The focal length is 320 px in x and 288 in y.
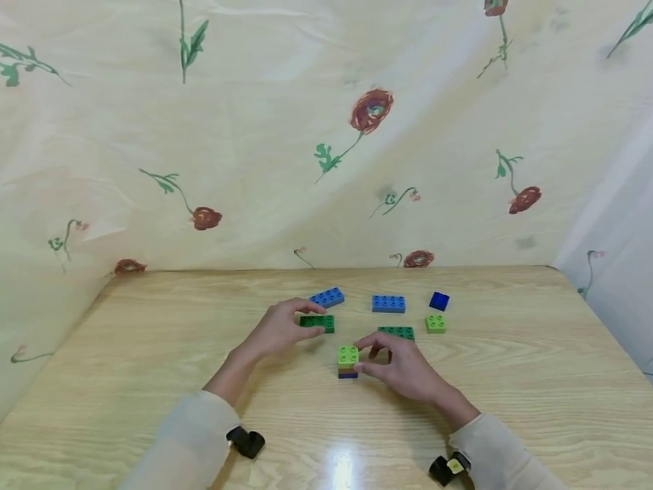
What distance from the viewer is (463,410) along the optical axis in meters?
0.406

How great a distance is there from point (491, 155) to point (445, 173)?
8.2cm

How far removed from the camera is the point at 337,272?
0.737 metres

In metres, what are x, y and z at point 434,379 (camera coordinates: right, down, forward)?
(0.151, 0.207, 0.435)

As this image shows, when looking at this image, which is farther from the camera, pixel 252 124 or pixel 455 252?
pixel 455 252

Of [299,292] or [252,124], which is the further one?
[299,292]

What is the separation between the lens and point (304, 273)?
0.738m

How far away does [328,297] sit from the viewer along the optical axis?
0.644m

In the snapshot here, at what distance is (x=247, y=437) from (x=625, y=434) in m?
0.530

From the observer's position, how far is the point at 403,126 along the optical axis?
494 millimetres

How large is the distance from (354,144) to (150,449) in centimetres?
51.6

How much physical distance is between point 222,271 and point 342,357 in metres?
0.393

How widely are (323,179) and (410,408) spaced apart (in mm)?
431

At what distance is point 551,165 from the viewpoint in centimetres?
53.0

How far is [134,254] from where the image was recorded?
0.713 metres

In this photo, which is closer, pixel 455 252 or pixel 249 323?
pixel 249 323

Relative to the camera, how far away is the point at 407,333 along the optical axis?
56.4 centimetres

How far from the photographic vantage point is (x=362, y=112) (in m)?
0.482

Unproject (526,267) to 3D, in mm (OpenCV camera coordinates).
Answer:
(467, 58, 713)

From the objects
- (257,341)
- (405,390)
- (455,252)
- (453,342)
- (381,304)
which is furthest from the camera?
(455,252)

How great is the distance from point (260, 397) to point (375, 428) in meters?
0.181

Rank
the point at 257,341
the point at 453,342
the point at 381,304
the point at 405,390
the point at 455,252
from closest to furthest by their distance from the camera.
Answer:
the point at 405,390, the point at 257,341, the point at 453,342, the point at 381,304, the point at 455,252

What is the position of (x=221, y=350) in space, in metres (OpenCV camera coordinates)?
(-0.181, 0.205, 0.582)
